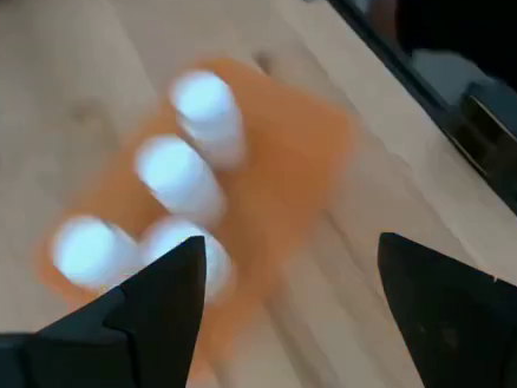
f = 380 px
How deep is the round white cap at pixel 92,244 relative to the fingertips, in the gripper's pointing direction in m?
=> About 0.090 m
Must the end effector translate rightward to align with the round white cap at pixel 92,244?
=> No
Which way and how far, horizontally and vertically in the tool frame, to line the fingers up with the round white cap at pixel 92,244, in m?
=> Left 0.100 m and down 0.051 m
